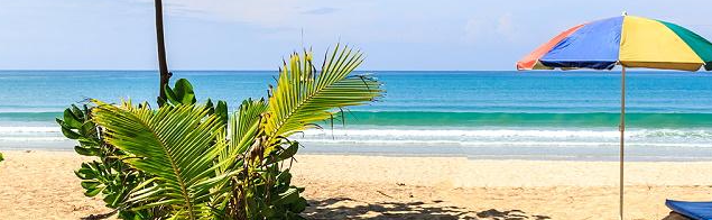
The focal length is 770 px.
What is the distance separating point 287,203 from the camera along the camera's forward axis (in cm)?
531

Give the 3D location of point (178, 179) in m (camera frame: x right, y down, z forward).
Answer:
(-0.91, 0.36, 3.88)

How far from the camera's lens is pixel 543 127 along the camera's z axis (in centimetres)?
2702

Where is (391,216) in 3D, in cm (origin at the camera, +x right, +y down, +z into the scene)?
(35, 107, 785)

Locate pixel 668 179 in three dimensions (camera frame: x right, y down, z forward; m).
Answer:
(4.63, 1.02, 12.09)

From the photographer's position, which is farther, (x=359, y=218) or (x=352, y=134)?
(x=352, y=134)

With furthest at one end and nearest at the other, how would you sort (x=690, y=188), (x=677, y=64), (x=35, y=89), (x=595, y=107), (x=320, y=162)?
(x=35, y=89) > (x=595, y=107) > (x=320, y=162) > (x=690, y=188) > (x=677, y=64)

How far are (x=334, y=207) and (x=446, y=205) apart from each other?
1214 mm

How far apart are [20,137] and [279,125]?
1940 centimetres

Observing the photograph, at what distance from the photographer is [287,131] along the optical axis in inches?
172

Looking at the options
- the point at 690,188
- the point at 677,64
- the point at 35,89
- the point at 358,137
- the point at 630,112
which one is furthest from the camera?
the point at 35,89

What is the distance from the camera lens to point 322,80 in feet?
14.4

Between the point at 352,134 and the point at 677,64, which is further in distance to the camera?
the point at 352,134

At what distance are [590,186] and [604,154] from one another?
788 cm

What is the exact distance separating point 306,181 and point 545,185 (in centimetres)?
314

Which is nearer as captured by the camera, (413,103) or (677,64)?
(677,64)

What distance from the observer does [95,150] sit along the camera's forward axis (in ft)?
18.8

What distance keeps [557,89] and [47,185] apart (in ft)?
180

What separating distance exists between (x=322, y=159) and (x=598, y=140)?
9681mm

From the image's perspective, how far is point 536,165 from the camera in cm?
1387

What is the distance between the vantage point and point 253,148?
4729mm

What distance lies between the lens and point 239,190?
4745mm

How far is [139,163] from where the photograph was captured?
3823 mm
